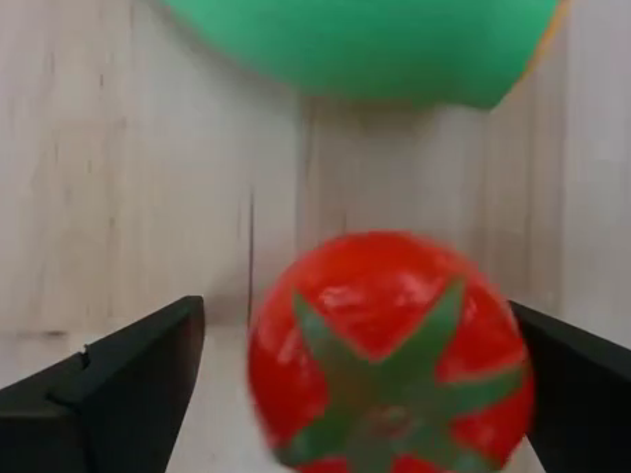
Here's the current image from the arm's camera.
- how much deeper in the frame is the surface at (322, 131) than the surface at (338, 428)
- Roughly 3.8cm
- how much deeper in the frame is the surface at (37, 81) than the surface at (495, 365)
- Roughly 2.7cm
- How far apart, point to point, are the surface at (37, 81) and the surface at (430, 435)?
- Roughly 11.6cm
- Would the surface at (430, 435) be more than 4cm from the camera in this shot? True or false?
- True
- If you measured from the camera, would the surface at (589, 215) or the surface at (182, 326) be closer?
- The surface at (182, 326)
